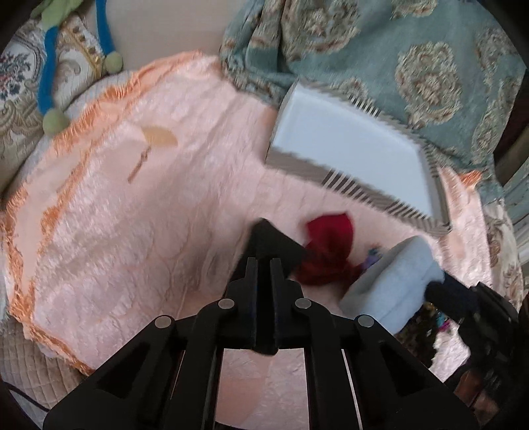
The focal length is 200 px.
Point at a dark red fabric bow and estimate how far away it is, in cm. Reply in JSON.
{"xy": [326, 251], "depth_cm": 19.2}
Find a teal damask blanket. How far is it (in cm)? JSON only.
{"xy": [397, 66], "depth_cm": 27.6}
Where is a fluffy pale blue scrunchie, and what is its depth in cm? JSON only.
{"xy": [393, 281], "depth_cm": 10.4}
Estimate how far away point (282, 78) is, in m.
0.342
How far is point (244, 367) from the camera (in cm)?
14.4
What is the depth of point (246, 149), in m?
0.252
